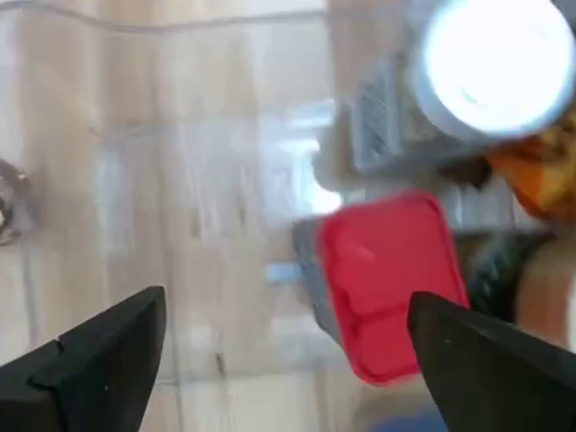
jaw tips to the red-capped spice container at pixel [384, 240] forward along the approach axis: 0.045 m
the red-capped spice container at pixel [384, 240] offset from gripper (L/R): right by 0.037 m
